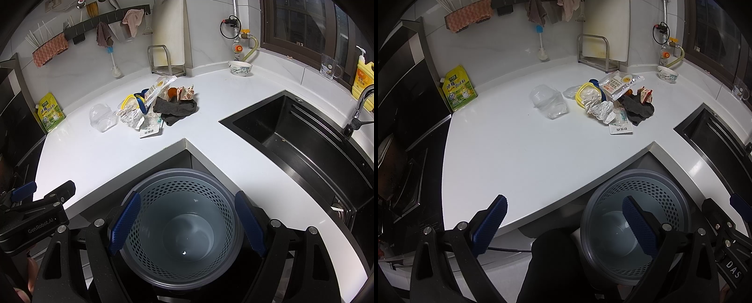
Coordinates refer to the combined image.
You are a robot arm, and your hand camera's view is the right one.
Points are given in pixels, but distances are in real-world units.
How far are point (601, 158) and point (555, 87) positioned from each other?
330 mm

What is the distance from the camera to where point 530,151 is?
0.285m

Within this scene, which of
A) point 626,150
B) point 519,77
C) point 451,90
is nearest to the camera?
point 626,150

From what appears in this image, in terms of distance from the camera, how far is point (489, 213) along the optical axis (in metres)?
0.079

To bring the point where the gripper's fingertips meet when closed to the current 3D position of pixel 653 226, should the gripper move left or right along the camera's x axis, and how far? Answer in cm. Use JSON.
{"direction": "right", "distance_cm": 5.3}

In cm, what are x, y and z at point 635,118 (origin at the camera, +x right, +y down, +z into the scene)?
(17.0, -9.3, 31.0)

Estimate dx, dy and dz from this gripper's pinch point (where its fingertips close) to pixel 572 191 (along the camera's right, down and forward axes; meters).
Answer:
(0.012, 0.022, 0.096)

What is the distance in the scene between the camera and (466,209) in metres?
0.211

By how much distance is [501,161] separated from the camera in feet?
0.900

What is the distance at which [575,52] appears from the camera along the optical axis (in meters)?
0.604

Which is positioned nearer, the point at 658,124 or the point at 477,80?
the point at 658,124

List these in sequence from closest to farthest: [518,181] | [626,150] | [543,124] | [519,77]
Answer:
[518,181] < [626,150] < [543,124] < [519,77]

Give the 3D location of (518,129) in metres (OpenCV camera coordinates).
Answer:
(-0.114, -0.066, 0.332)

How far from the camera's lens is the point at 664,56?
0.463m

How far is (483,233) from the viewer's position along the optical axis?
0.066 m

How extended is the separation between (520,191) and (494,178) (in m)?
0.066

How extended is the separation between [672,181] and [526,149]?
35.5cm

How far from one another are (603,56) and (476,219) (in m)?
0.667

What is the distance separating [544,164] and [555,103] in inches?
7.40

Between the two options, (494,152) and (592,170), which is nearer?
(592,170)

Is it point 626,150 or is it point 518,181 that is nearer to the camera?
point 518,181

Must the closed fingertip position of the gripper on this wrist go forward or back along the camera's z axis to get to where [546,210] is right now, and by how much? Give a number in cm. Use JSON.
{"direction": "forward", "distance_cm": 9.3}

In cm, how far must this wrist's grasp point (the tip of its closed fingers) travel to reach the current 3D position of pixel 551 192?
10.3

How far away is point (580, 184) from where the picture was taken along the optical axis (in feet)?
0.763

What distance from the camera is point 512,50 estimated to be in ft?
1.522

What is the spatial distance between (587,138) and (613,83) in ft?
0.565

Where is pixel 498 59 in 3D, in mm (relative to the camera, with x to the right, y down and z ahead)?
(-287, -419, 464)
